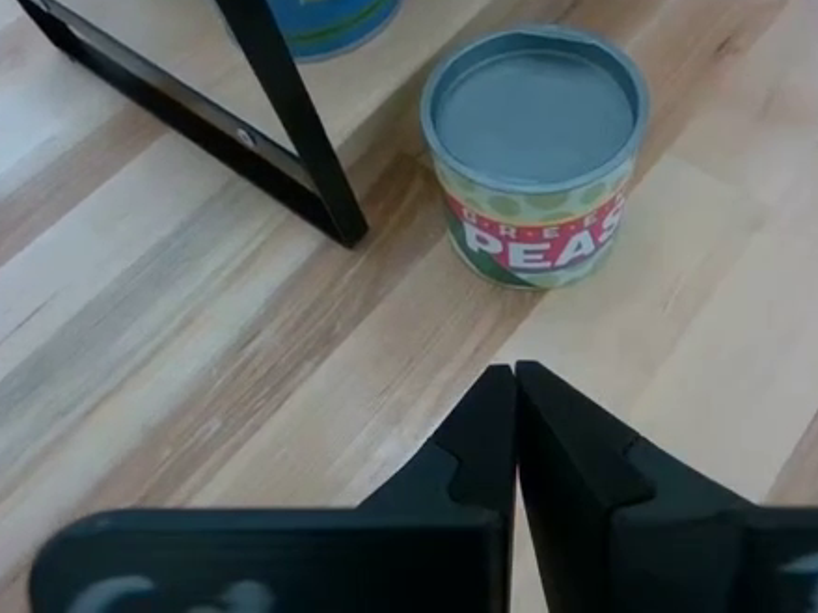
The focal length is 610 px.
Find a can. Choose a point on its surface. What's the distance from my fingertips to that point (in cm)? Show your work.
Where the fingertips would meet: at (510, 390), depth ≈ 11.0 cm
Can: at (533, 101), depth ≈ 17.9 cm
Forward = object depth − fingertip depth = 17.9 − 11.0 = 6.9 cm
Right of the fingertips ≈ 1.3 cm
Down from the fingertips ≈ -7.4 cm
Total distance = √(forward² + right² + down²) = √(6.9² + 1.3² + (-7.4)²) = 10.2 cm
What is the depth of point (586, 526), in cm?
6.6
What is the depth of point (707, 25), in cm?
25.6
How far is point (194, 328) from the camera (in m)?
0.214
